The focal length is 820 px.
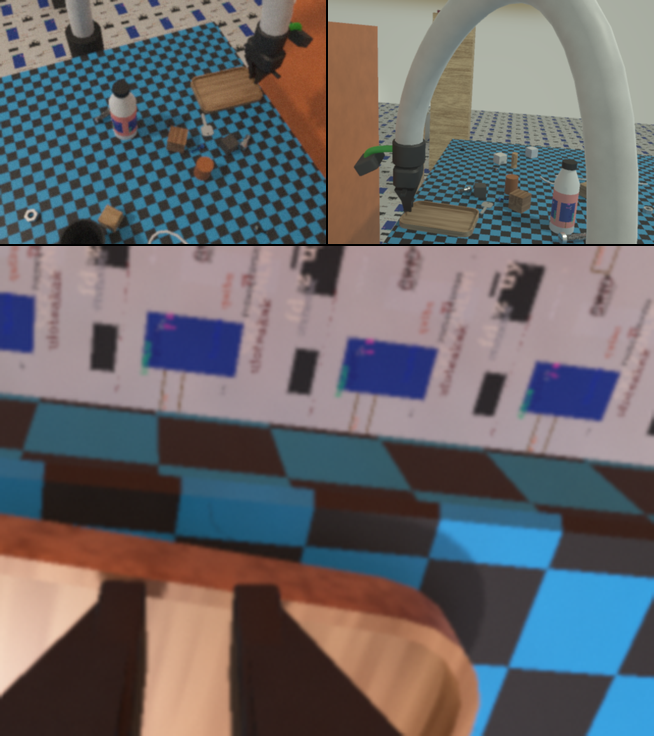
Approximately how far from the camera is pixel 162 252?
81.7cm

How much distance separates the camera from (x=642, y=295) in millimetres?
947

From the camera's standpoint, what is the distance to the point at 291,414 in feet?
3.040

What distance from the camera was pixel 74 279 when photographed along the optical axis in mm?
810

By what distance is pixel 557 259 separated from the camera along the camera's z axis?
0.908m

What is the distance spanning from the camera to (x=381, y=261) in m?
0.869

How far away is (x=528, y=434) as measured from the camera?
0.999m

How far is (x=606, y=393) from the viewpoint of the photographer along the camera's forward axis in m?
0.994
